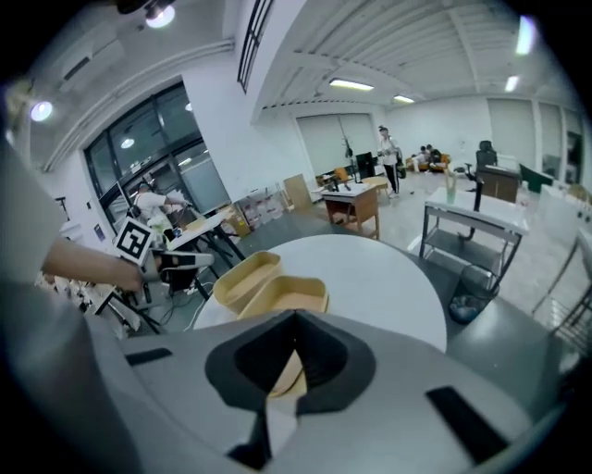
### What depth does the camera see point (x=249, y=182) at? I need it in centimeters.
Looks like 319.2 centimeters.

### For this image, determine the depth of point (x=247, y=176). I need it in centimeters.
Its depth is about 312.3 centimeters.

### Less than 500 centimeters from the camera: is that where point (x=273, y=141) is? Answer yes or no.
Yes

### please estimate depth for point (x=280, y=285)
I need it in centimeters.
I'd say 26.0 centimeters.

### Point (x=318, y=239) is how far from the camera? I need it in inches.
It's roughly 17.5 inches from the lens.

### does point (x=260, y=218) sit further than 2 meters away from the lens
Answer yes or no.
Yes

